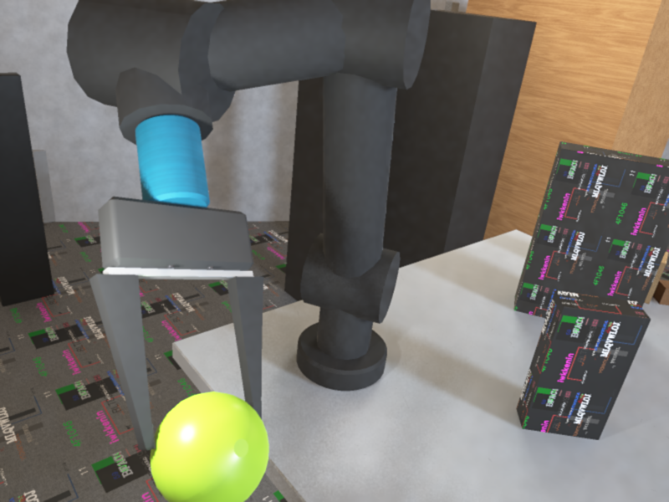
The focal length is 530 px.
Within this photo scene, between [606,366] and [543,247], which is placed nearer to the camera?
[606,366]

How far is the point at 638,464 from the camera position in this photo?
0.65 meters

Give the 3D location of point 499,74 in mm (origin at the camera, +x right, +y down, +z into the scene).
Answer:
(574, -612, 1845)

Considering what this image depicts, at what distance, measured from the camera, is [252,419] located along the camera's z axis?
0.37 m

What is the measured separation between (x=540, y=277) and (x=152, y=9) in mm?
742

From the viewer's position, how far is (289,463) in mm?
601

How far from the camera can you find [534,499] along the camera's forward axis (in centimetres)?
58.9

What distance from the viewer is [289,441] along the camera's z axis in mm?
630

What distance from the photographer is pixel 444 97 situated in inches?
75.48

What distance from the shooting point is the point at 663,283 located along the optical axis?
3.394ft

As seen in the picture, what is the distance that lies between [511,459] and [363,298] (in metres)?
0.26

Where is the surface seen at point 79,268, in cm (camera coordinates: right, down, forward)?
(-123.2, 8.3, 256.0)

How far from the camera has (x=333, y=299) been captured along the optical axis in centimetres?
67.6

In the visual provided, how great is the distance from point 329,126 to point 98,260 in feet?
7.90

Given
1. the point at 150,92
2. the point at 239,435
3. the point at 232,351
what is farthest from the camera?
the point at 232,351

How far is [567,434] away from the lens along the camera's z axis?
68.3 cm

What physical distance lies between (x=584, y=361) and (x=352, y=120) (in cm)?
39.8

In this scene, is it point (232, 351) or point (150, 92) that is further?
point (232, 351)

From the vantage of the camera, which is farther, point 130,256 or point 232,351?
point 232,351

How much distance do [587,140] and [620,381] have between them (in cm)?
138.8

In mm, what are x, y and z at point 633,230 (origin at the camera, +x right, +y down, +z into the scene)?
(471, -32, 836)

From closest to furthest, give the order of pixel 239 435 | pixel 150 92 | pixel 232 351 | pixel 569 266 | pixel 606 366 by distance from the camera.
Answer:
pixel 239 435 → pixel 150 92 → pixel 606 366 → pixel 232 351 → pixel 569 266

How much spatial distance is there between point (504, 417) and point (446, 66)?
1478 millimetres
